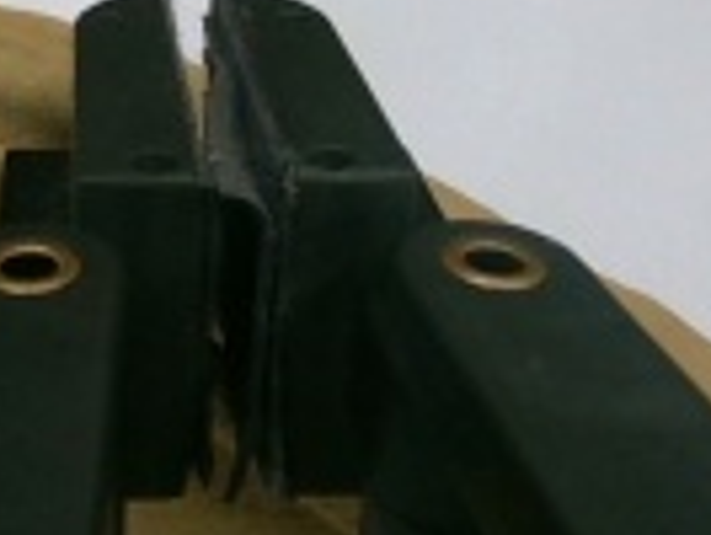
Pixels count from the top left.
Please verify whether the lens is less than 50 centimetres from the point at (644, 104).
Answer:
Yes.
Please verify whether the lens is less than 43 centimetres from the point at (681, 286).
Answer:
Yes.
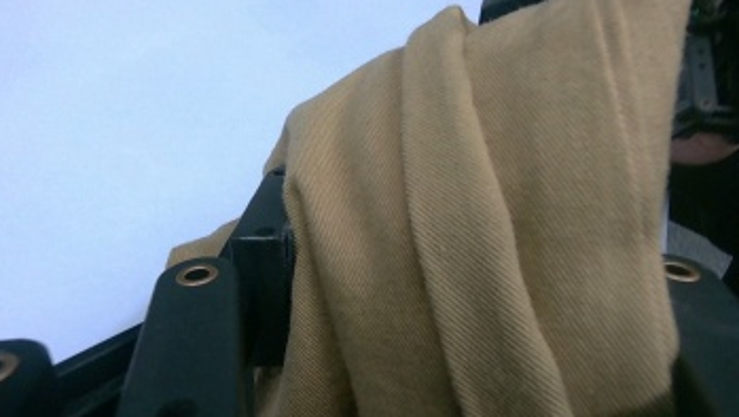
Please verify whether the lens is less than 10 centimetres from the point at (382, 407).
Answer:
Yes.
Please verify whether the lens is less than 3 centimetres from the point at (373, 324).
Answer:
No.
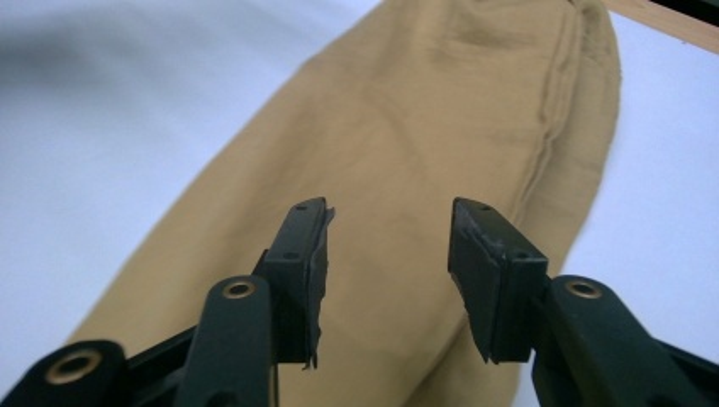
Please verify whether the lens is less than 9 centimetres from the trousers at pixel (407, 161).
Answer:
No.
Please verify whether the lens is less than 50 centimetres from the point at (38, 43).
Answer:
Yes.
